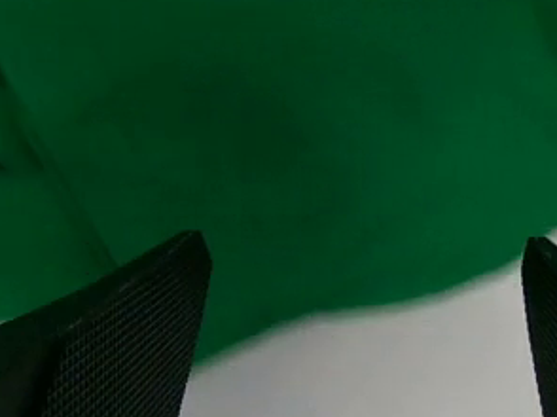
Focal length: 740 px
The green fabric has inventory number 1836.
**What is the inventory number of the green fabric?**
The green fabric's inventory number is 1836.

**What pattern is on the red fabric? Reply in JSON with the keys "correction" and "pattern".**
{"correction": "The fabric is green, not red.", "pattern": "none visible, it looks plain"}

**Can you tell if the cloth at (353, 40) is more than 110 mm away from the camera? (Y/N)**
Y.

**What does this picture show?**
A blurry close-up shows a green cloth lying on a white surface, with two dark textured gripper fingers at the lower left and right edges.

